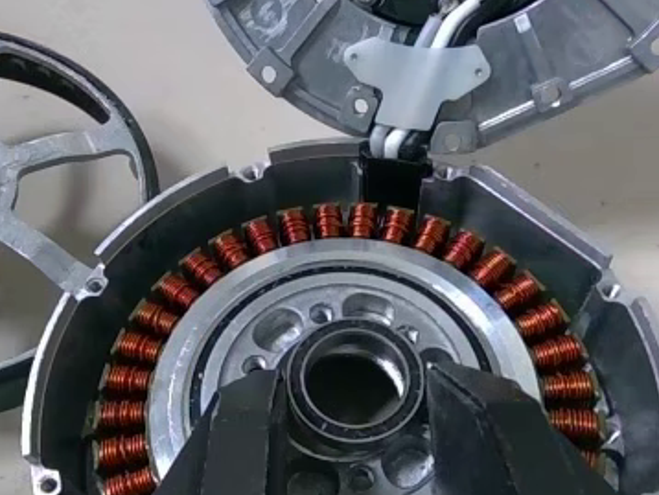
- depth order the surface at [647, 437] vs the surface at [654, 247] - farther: The surface at [654, 247].
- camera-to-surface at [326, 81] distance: 5.2 in.
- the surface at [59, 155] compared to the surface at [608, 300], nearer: The surface at [608, 300].
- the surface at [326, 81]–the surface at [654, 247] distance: 3.0 in.
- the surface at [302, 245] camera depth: 5.0 in.
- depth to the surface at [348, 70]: 5.2 in.
